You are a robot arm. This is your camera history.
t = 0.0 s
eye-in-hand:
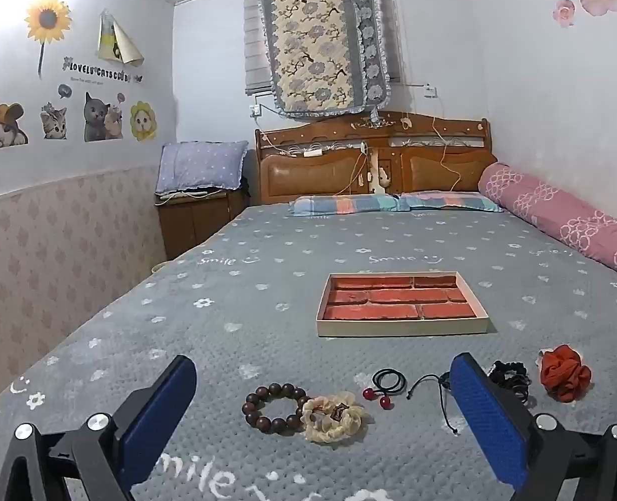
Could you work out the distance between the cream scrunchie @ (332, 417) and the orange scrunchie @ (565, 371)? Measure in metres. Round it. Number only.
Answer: 0.3
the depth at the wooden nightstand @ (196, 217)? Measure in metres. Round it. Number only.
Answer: 2.1
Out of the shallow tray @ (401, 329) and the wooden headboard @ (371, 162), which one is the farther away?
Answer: wooden headboard
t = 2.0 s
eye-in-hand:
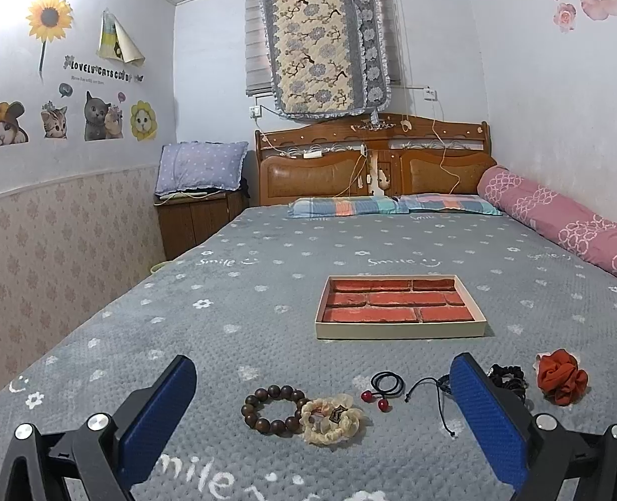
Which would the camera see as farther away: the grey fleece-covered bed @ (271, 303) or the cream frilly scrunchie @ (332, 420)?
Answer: grey fleece-covered bed
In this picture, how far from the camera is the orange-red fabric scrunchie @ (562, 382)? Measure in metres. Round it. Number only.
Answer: 0.3
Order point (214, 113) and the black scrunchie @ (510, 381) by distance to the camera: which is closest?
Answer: black scrunchie @ (510, 381)
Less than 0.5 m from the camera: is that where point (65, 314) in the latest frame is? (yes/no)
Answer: No.
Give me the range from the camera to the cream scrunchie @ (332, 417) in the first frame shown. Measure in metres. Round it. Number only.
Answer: 0.4
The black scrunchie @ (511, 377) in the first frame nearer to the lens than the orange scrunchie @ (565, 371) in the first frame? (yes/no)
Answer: No.
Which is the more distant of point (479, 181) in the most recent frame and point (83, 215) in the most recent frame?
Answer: point (479, 181) in the most recent frame
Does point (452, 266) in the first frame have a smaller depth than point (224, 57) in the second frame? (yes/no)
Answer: Yes.
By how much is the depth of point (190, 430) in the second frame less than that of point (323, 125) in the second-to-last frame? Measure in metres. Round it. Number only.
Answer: 1.8
